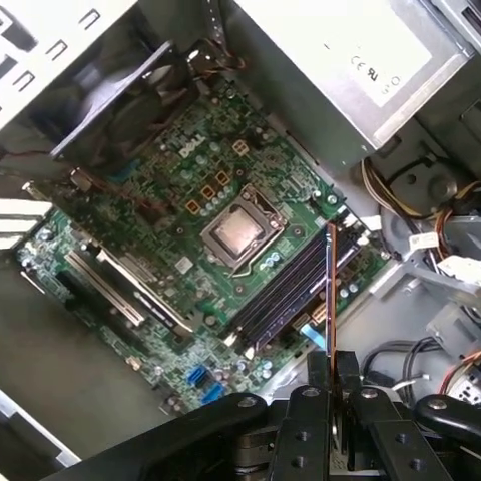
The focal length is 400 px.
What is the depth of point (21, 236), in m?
0.341
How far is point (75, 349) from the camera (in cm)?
32.0
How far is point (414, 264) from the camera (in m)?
0.382
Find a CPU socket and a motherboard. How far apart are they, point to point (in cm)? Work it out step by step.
CPU socket: at (249, 225), depth ≈ 35.6 cm
Motherboard: at (188, 256), depth ≈ 35.9 cm
Gap across the image ≈ 6.1 cm
Depth gap = 35.9 − 35.6 = 0.3 cm
Straight-line distance = √(gap across the image² + depth gap²) = √(6.1² + 0.3²) = 6.1 cm
